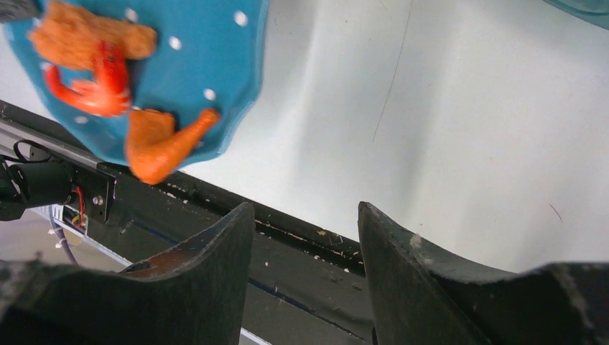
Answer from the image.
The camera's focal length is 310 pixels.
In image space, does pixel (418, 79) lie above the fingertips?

Yes.

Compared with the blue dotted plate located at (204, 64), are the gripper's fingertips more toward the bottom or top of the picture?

Bottom.

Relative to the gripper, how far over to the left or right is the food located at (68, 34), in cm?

Left: 14.1 centimeters.

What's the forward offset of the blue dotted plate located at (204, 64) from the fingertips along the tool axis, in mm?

~88 millimeters.

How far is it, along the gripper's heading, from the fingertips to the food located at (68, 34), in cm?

~9.7 centimeters.

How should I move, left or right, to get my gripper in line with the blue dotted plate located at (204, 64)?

Left.

